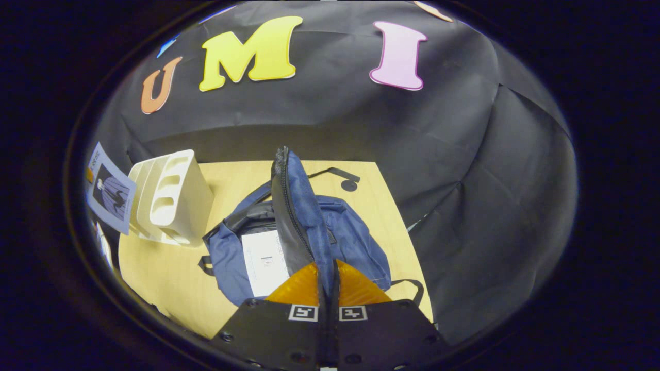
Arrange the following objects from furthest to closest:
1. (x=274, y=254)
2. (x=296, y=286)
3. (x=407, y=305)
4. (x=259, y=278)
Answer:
(x=274, y=254) > (x=259, y=278) > (x=296, y=286) > (x=407, y=305)

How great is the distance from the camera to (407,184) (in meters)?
0.703

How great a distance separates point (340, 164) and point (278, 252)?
44.8 centimetres

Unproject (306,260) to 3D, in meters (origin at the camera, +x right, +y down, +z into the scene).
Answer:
(-0.017, 0.058, 0.137)

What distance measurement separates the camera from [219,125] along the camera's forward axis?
0.458m

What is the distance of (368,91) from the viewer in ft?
1.285

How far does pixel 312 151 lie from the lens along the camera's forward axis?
60.9 centimetres

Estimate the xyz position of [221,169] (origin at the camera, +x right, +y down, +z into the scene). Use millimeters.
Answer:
(-419, -147, 584)

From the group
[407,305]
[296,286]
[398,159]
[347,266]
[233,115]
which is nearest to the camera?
[407,305]

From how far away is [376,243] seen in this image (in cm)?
39.6

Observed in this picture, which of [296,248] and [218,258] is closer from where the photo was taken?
[296,248]

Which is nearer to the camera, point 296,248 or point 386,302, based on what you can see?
point 386,302

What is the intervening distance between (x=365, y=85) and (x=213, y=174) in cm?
64.5

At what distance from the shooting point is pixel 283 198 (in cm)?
14.2

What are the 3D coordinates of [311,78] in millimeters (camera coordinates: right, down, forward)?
(-42, -399, 364)

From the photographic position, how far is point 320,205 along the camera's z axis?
0.433m

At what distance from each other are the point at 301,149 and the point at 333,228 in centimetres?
36.1

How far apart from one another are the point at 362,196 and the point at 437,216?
54.8 cm

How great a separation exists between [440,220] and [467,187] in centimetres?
26.3

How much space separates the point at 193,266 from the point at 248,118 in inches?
21.24

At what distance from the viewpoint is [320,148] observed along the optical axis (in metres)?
0.595

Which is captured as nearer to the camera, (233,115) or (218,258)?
(218,258)

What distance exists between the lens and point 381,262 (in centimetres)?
34.9
